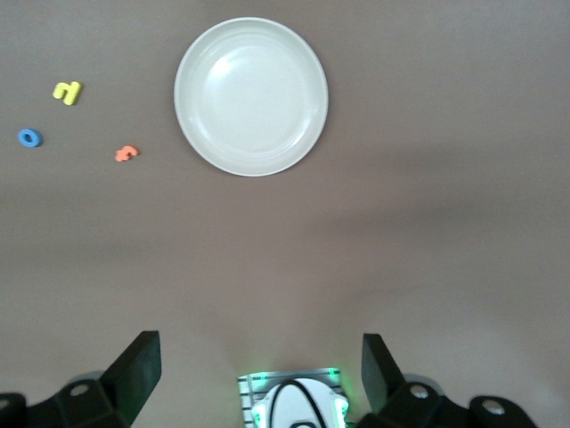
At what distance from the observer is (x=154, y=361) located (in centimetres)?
14.5

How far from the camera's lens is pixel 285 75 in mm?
457

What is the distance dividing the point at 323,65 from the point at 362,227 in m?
0.247

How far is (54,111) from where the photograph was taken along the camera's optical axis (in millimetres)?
466

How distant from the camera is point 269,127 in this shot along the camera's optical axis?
48.2 centimetres

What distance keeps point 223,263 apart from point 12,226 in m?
0.326

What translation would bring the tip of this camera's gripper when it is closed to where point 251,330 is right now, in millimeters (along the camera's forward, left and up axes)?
(451, 53, -145)

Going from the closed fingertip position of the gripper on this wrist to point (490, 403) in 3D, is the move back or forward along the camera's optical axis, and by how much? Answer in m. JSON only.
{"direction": "back", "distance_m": 0.067}

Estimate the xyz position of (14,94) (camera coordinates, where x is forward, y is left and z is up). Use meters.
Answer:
(0.456, 0.364, 0.161)

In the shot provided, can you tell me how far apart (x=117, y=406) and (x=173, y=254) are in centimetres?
45.7

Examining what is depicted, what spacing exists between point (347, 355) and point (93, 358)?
468 mm

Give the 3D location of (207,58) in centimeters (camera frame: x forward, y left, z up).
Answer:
(44.0, 10.2, 20.1)

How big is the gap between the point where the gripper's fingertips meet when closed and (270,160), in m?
0.355

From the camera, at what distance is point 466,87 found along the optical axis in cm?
47.6

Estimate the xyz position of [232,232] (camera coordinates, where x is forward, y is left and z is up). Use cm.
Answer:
(54.3, 8.5, -2.6)

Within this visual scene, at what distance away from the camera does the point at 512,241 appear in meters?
0.567

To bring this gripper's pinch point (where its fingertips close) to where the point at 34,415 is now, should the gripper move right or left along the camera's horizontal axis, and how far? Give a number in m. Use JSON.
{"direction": "left", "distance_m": 0.064}

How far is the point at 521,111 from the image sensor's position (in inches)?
19.32

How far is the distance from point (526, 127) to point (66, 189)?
0.684m

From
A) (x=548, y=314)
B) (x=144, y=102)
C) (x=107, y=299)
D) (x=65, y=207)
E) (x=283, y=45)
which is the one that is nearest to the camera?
(x=283, y=45)

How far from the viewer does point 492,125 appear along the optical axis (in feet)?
1.629

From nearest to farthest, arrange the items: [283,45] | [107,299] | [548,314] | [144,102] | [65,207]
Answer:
[283,45] < [144,102] < [65,207] < [107,299] < [548,314]

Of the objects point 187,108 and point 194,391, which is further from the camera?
point 194,391

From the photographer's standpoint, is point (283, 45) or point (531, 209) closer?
point (283, 45)

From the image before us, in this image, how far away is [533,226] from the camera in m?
0.559

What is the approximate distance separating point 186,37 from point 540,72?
18.96 inches

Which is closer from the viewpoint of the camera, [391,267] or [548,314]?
[391,267]
